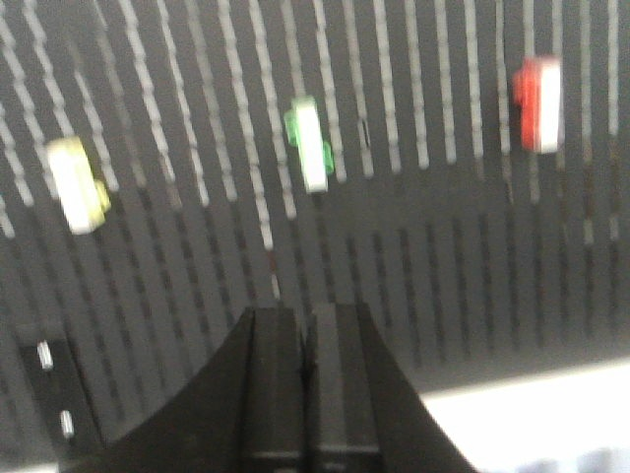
point x=302, y=271 camera distance = 292 millimetres.
point x=33, y=415 observed depth = 303 millimetres.
spatial distance point x=33, y=415 to point x=334, y=240 = 216 millimetres.
closer to camera (point x=69, y=432 vs point x=131, y=134) = Point x=131, y=134.
camera range to point x=531, y=414 = 304 millimetres.
